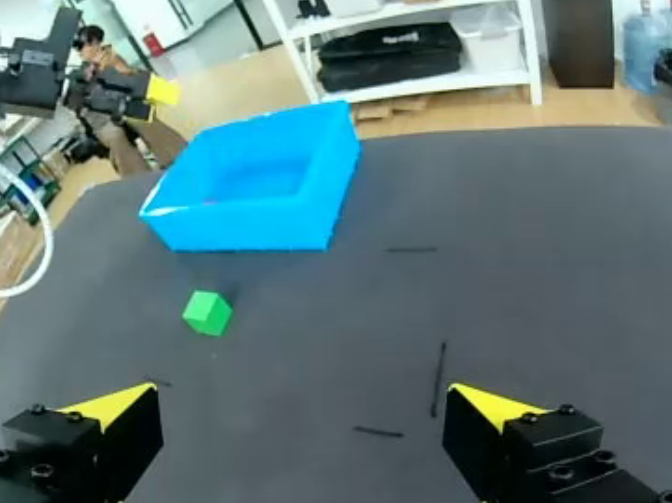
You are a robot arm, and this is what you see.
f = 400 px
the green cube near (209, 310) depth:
1 ft
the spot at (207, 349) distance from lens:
1 ft
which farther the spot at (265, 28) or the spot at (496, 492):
the spot at (265, 28)
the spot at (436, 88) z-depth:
6 ft
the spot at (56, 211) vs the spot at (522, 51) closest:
the spot at (522, 51)
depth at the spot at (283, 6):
10 ft
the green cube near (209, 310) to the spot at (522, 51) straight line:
6 ft
